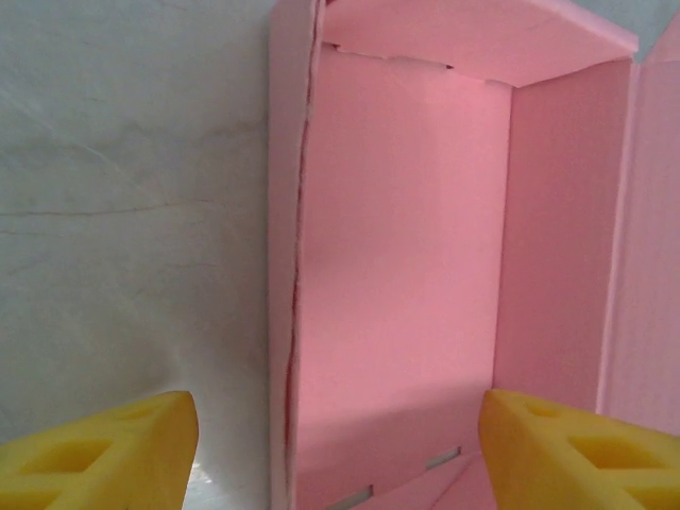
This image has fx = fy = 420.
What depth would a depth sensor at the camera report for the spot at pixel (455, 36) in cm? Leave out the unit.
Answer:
11.2
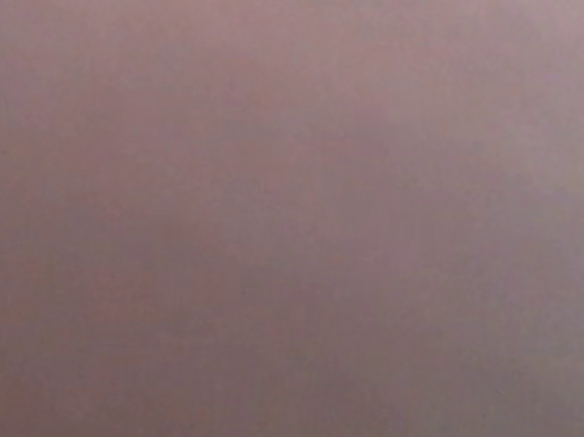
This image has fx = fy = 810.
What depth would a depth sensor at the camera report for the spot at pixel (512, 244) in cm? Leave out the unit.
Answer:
14.9
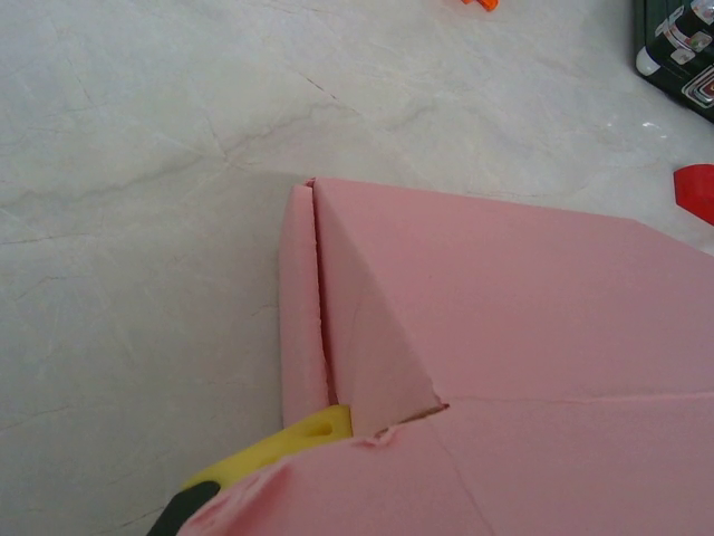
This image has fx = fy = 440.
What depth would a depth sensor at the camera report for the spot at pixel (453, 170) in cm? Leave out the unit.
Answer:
22.5
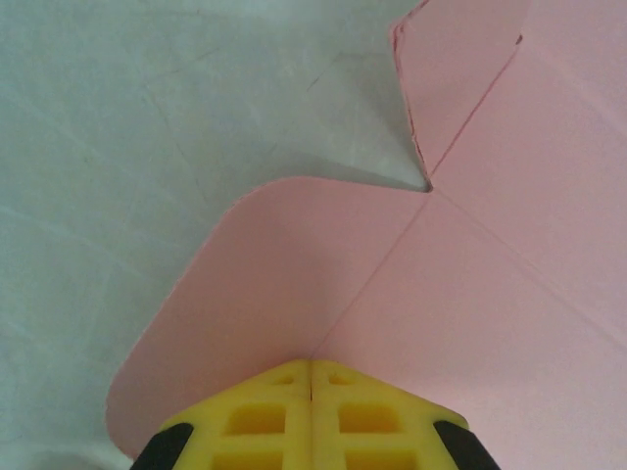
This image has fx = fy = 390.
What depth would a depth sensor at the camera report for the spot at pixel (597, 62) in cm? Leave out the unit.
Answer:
9.3
